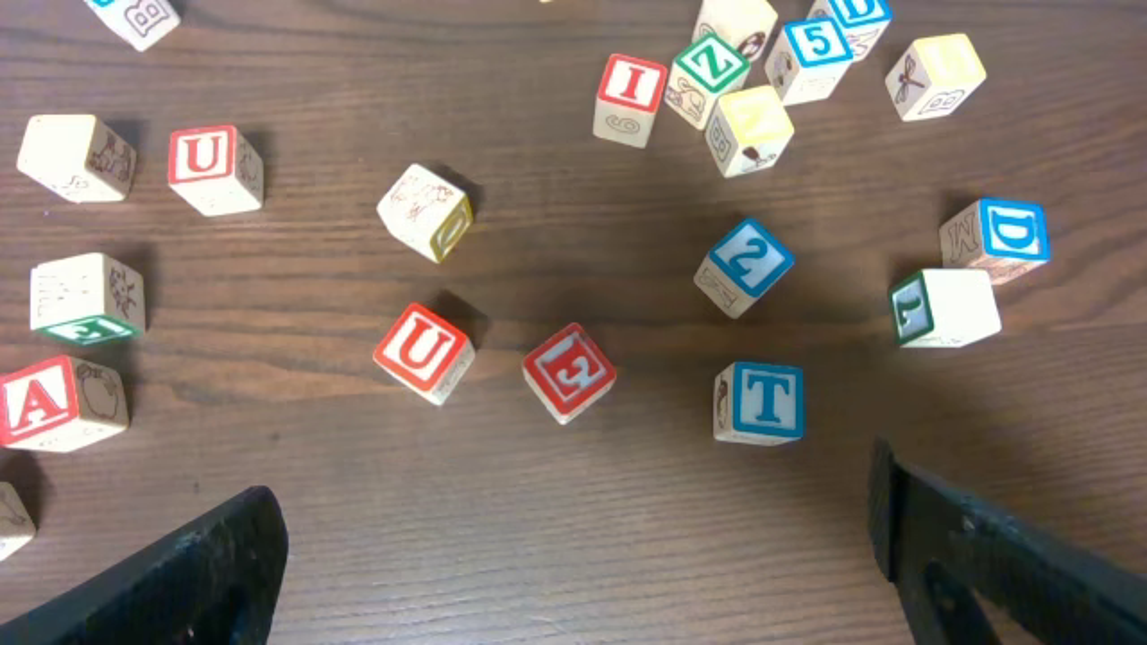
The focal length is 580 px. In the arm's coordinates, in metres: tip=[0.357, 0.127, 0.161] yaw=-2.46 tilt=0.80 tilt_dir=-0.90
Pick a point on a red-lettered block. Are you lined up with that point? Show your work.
Red-lettered block: pixel (570, 375)
Going straight down, the gripper lands at: (563, 540)
Gap right in the picture ≈ 0.002 m
Gap up in the picture ≈ 0.064 m
Picture right, in the arm's axes = (cos(yaw), sin(yaw)) = (cos(-2.46), sin(-2.46)) = (-0.777, -0.630)
Picture up, in the arm's axes = (-sin(yaw), cos(yaw)) = (0.630, -0.777)
Move = gap right * picture right + gap up * picture up = 0.002 * (-0.777, -0.630) + 0.064 * (0.630, -0.777) = (0.039, -0.051) m
Goal = tip + move = (0.357, 0.127) + (0.039, -0.051) = (0.396, 0.076) m
Distance to move = sqrt(0.039^2 + (-0.051)^2) = 0.064 m
Lined up (within 0.02 m)? 0.064 >= 0.02, so no
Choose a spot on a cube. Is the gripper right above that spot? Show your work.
Cube: pixel (77, 158)
Going straight down, the gripper lands at: (563, 540)
Gap right in the picture ≈ -0.229 m
Gap up in the picture ≈ 0.162 m
Picture right, in the arm's axes = (cos(yaw), sin(yaw)) = (cos(-2.46), sin(-2.46)) = (-0.777, -0.630)
Picture up, in the arm's axes = (-sin(yaw), cos(yaw)) = (0.630, -0.777)
Move = gap right * picture right + gap up * picture up = -0.229 * (-0.777, -0.630) + 0.162 * (0.630, -0.777) = (0.280, 0.018) m
Goal = tip + move = (0.357, 0.127) + (0.280, 0.018) = (0.637, 0.145) m
Distance to move = sqrt(0.280^2 + 0.018^2) = 0.281 m
Lined up (within 0.02 m)? 0.281 >= 0.02, so no
